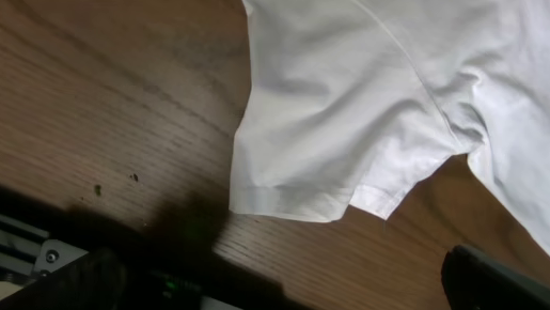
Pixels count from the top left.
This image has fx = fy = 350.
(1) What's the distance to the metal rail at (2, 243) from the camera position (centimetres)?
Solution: approx. 28.2 cm
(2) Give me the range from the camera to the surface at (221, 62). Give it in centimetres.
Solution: approx. 25.0 cm
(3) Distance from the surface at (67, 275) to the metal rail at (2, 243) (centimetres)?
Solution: approx. 27.3 cm
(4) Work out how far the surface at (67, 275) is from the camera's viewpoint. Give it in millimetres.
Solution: approx. 76 mm
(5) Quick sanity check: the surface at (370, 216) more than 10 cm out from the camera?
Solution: yes
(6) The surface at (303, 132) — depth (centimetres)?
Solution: approx. 27.0 cm
